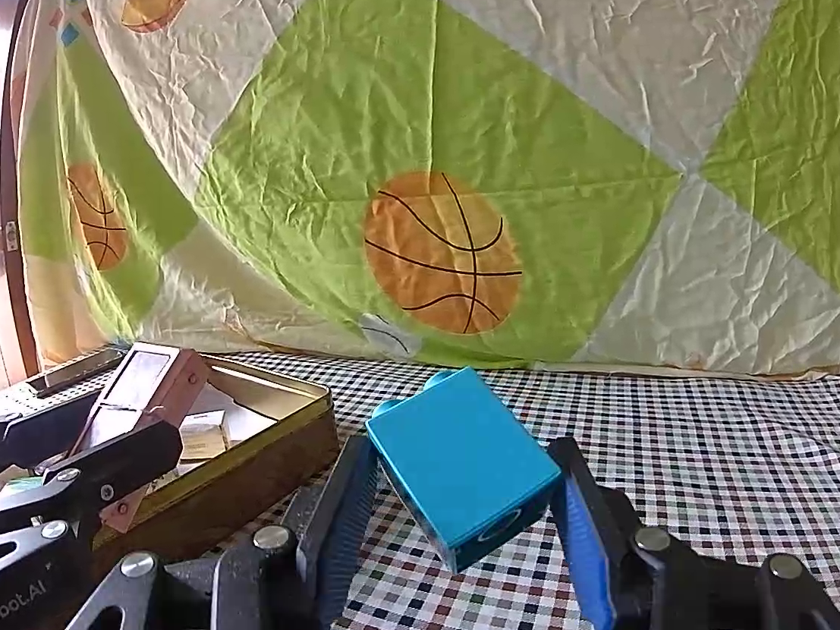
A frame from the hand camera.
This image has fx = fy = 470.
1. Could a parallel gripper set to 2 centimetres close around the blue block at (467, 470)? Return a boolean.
false
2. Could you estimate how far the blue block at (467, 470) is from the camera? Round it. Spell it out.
ten centimetres
